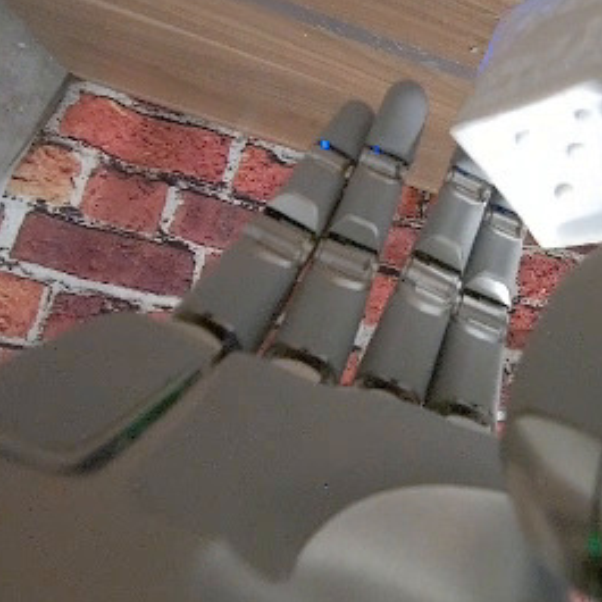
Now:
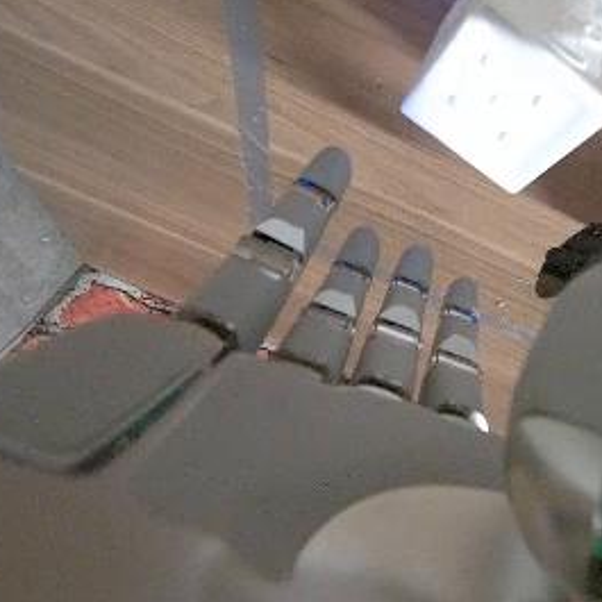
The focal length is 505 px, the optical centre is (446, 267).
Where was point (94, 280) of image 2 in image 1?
[82, 90]
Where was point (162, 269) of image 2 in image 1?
[148, 67]
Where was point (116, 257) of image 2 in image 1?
[100, 60]
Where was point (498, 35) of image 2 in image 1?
moved
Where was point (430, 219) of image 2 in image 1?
out of view
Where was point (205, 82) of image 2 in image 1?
out of view
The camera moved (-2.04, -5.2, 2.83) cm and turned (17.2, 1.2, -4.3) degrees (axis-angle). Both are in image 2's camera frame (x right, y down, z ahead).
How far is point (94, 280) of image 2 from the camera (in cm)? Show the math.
Match in image 1: (82, 90)
Lens distortion: small, but non-square pixels can throw off triangulation
Depth ≈ 56.0 cm
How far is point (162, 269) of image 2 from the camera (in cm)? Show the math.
Match in image 1: (148, 67)
Lens distortion: small, but non-square pixels can throw off triangulation
Depth ≈ 50.3 cm
